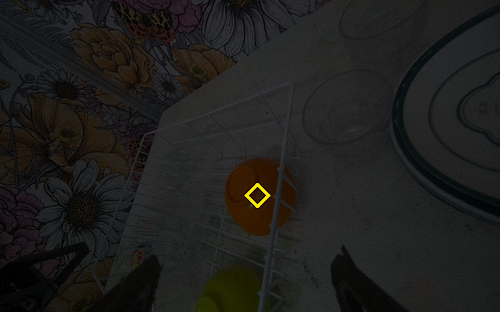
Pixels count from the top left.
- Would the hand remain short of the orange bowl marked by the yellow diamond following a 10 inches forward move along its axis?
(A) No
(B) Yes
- A
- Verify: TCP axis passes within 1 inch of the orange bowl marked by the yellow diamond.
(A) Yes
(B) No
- B
